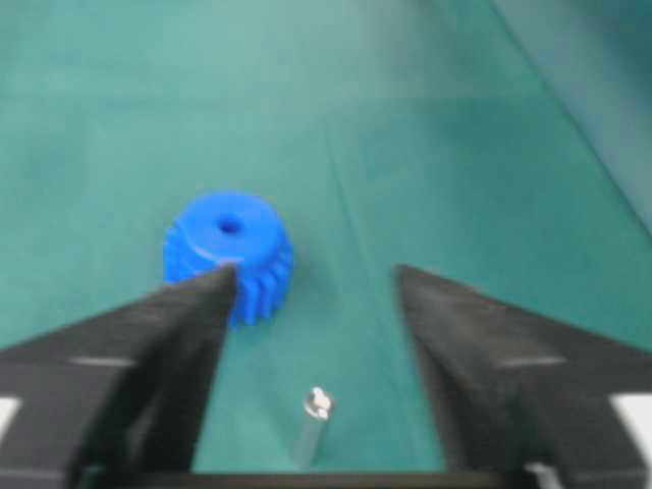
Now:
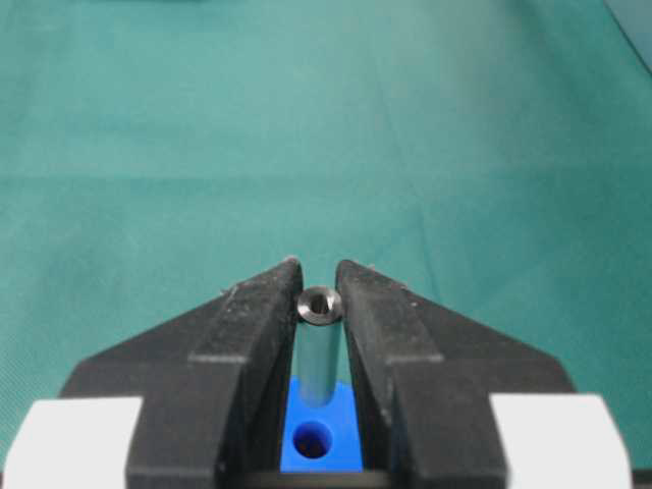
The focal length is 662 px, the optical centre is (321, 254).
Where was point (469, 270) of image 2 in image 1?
[362, 159]
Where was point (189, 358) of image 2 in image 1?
on the gripper
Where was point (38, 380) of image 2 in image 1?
[29, 216]
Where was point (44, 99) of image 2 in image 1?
[28, 39]
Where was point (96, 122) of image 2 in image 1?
[70, 56]
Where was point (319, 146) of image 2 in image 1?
[249, 76]
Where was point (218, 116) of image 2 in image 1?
[169, 54]
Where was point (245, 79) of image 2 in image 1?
[190, 31]
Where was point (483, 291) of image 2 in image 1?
[371, 172]
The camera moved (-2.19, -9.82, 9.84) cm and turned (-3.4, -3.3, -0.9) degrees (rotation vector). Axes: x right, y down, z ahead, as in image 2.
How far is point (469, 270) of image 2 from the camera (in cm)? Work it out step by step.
Match in image 1: (362, 159)
Lens distortion: small
With the camera's turn undone = (362, 159) rotated by (3.4, 3.3, 0.9) degrees = (403, 119)
Disparity in y = 119 - 270 = -151 px
Pixels from centre = 119 - 254 = -135 px
Depth = (focal length * move down - pixels from centre * move ahead) / disparity = (662 * (-9.82) - (-135) * 9.84) / (-151) = (-6500.84 - (-1328.4)) / (-151) = -5172.44 / (-151) = 34.3 cm
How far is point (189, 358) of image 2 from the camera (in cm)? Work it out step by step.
Match in image 1: it moves with the camera, so can't triangulate
Depth by eye ≈ 8.3 cm
